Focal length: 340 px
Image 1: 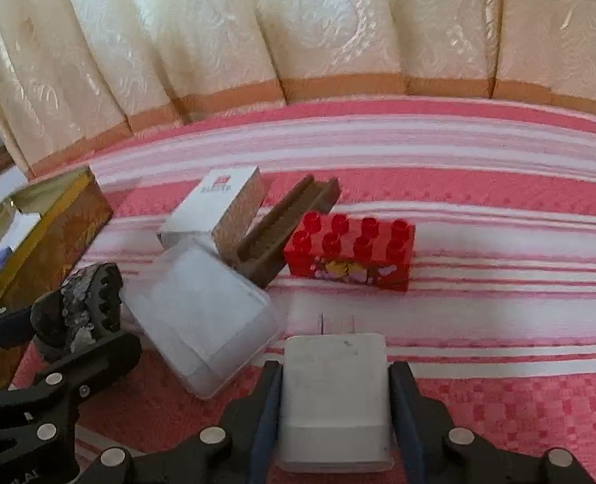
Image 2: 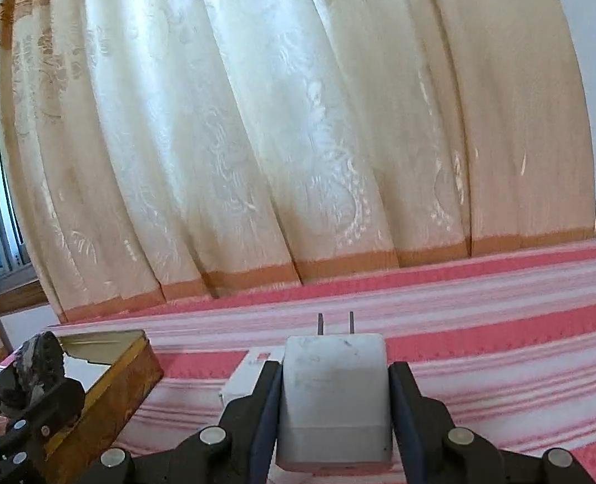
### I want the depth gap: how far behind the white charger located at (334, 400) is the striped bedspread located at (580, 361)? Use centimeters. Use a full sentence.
Relative to the white charger located at (334, 400), the striped bedspread located at (580, 361) is further back by 9.5 centimetres.

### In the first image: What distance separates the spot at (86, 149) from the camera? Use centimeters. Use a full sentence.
From where the picture was taken, the spot at (86, 149) is about 50.2 centimetres away.

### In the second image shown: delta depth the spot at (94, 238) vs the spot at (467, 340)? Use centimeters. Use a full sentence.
Seen from the camera, the spot at (94, 238) lies further off than the spot at (467, 340) by about 28.2 centimetres.

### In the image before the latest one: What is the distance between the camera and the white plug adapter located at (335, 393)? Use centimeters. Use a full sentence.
The camera sees the white plug adapter located at (335, 393) at a depth of 10.0 centimetres.

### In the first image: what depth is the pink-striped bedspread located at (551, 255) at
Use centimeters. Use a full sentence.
The camera is separated from the pink-striped bedspread located at (551, 255) by 15.6 centimetres.

